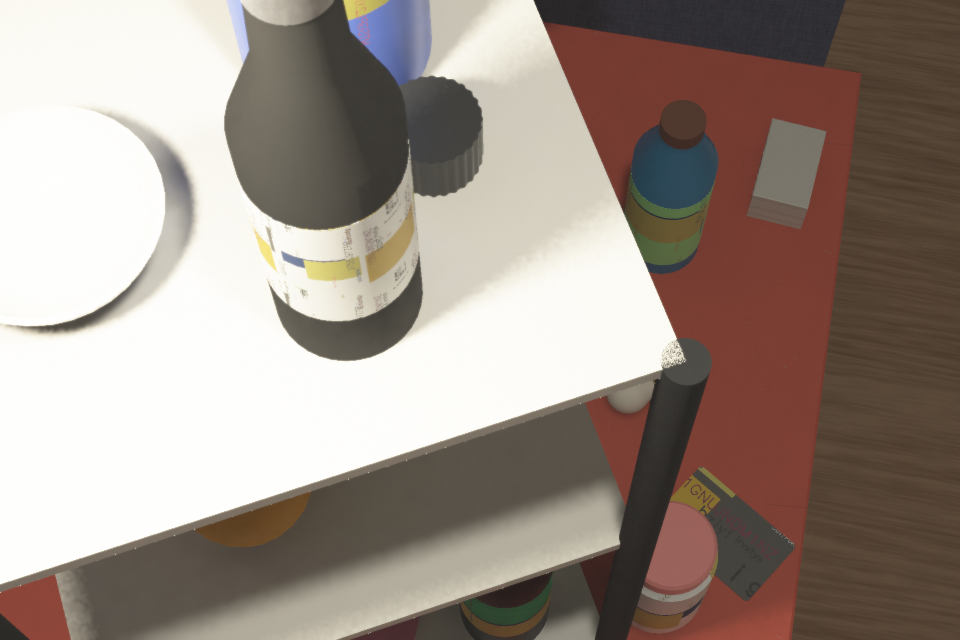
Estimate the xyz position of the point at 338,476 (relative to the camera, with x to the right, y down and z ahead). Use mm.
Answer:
(-55, 61, 646)

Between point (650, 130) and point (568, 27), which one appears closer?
point (650, 130)

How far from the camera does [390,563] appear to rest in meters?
0.883

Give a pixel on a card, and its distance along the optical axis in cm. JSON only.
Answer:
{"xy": [736, 534], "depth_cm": 115.1}

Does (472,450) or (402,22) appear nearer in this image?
(402,22)

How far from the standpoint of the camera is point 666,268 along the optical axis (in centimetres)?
122.4

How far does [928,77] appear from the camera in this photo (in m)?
2.264

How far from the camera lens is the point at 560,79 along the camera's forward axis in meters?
0.715

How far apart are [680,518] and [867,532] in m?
1.033

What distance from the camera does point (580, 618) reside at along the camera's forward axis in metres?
1.119

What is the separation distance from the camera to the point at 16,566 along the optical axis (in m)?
0.630

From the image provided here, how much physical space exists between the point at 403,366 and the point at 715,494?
54.7cm

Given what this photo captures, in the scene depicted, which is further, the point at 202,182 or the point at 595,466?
the point at 595,466

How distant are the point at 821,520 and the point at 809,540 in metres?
0.030

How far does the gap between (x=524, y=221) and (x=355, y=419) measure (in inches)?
4.32

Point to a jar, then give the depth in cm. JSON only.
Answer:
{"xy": [677, 571], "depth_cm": 102.8}

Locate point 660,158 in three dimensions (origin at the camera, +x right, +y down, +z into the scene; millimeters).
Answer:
(120, -107, 1108)

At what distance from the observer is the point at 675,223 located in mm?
1158

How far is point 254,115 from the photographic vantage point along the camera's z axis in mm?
521
